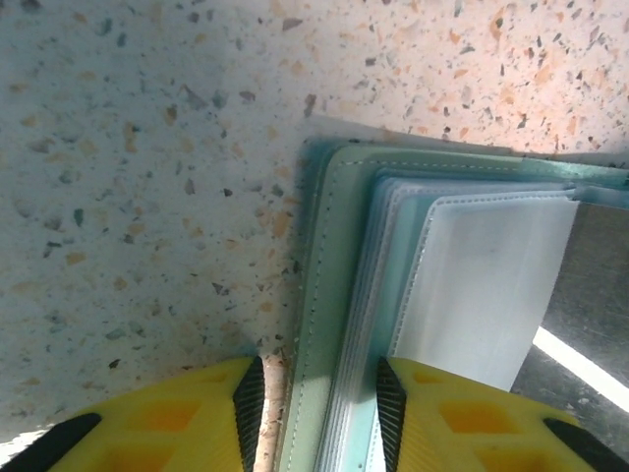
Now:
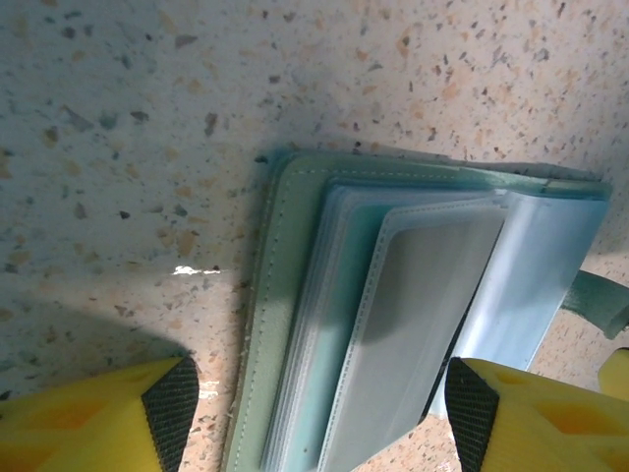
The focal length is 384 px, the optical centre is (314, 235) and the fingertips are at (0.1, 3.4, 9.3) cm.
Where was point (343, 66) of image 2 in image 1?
[436, 48]
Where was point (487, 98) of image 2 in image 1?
[582, 83]
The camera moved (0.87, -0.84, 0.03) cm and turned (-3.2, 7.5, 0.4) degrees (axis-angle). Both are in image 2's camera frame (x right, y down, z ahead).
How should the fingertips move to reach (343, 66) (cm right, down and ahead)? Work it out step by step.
In image 1: (436, 48)
Lens distortion: small
Without the rotation = (436, 48) rotated by (3.2, -7.5, -0.4) degrees = (384, 27)
Shift in x = 384 − 343 = 41 px
Pixels from centre = 384 − 314 = 70 px
Depth = (focal length × move right − pixels from centre × move ahead) / shift = (384 × 0.87 − 70 × 0.03) / 41 = (334.08 − 2.1) / 41 = 331.98 / 41 = 8.1 cm
Right of the camera = (x − centre x) × depth / focal length = (343 − 314) × 8.1 / 384 = 0.6 cm
Down from the camera = (y − centre y) × depth / focal length = (66 − 235) × 8.1 / 384 = -3.6 cm
Offset = (right, down, depth) − fingertips = (0.6, -3.6, 8.1) − (0.1, 3.4, 9.3) = (0.5, -7.0, -1.2) cm
Between the fingers? no
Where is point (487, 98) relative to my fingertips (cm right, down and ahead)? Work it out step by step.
In image 1: (582, 83)
Lens distortion: small
Without the rotation = (582, 83) rotated by (3.2, -7.5, -0.4) degrees = (517, 69)
Shift in x = 517 − 487 = 30 px
Pixels from centre = 517 − 314 = 203 px
Depth = (focal length × move right − pixels from centre × move ahead) / shift = (384 × 0.87 − 203 × 0.03) / 30 = (334.08 − 6.09) / 30 = 327.99 / 30 = 10.9 cm
Right of the camera = (x − centre x) × depth / focal length = (487 − 314) × 10.9 / 384 = 4.9 cm
Down from the camera = (y − centre y) × depth / focal length = (98 − 235) × 10.9 / 384 = -3.9 cm
Offset = (right, down, depth) − fingertips = (4.9, -3.9, 10.9) − (0.1, 3.4, 9.3) = (4.8, -7.3, 1.6) cm
Between the fingers? no
